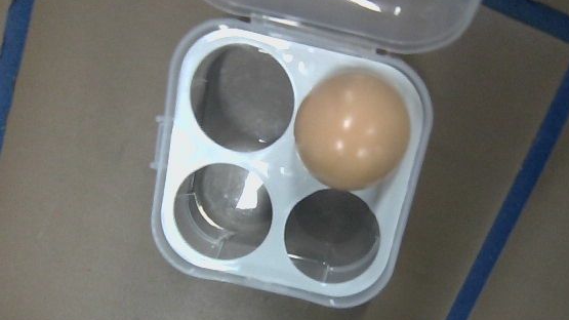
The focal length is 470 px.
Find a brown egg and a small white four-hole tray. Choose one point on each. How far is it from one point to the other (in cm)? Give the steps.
Brown egg: pixel (352, 127), depth ~ 15.7 cm
Small white four-hole tray: pixel (169, 176), depth ~ 19.4 cm
Offset in the image plane ~ 7.4 cm
Depth offset = 19.4 - 15.7 = 3.7 cm
Straight-line distance = sqrt(offset in the image plane**2 + depth offset**2) = sqrt(7.4**2 + 3.7**2) = 8.3 cm
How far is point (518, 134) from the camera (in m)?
0.218
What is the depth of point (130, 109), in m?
0.218
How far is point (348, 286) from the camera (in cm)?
21.0
